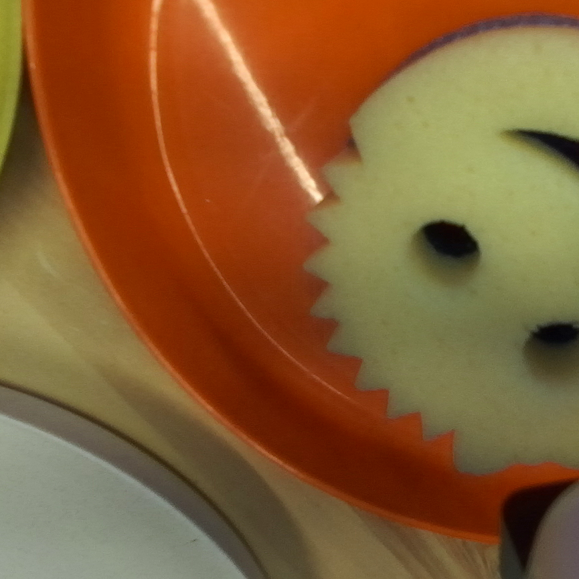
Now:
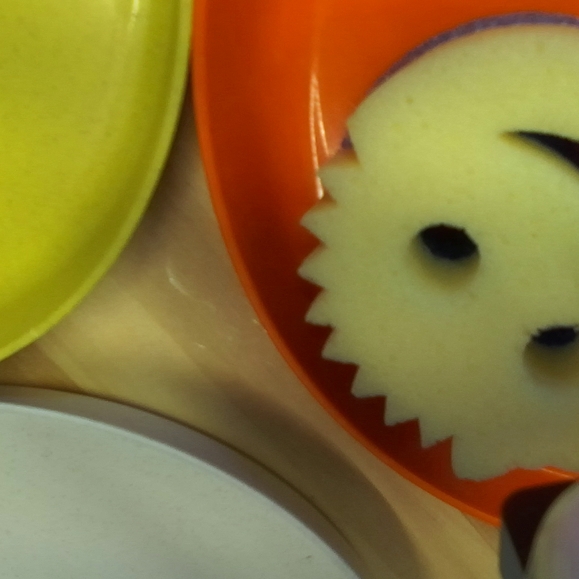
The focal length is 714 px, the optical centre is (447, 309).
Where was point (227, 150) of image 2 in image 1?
[74, 137]
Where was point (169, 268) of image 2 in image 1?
[40, 252]
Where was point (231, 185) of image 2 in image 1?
[78, 171]
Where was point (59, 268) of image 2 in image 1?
out of view
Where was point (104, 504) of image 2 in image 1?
out of view
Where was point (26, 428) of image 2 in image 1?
out of view
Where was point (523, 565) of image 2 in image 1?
on the gripper
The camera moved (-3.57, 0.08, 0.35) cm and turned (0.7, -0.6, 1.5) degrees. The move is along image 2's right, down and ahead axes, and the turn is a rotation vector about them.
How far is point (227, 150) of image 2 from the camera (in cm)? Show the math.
In image 1: (74, 137)
Lens distortion: small
With the camera's turn undone = (74, 137) rotated by (-0.7, 0.6, -1.5) degrees = (80, 157)
Disparity in x = 80 - 227 = -147 px
Pixels from centre = 80 - 447 = -367 px
Depth = (focal length * move right - pixels from centre * move ahead) / disparity = (714 * (-3.57) - (-367) * 0.35) / (-147) = (-2548.98 - (-128.45)) / (-147) = -2420.53 / (-147) = 16.5 cm
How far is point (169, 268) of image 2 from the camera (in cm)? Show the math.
In image 1: (40, 252)
Lens distortion: small
With the camera's turn undone = (40, 252) rotated by (-0.7, 0.6, -1.5) degrees = (49, 272)
Disparity in x = 49 - 169 = -120 px
Pixels from centre = 49 - 447 = -398 px
Depth = (focal length * move right - pixels from centre * move ahead) / disparity = (714 * (-3.57) - (-398) * 0.35) / (-120) = (-2548.98 - (-139.3)) / (-120) = -2409.68 / (-120) = 20.1 cm
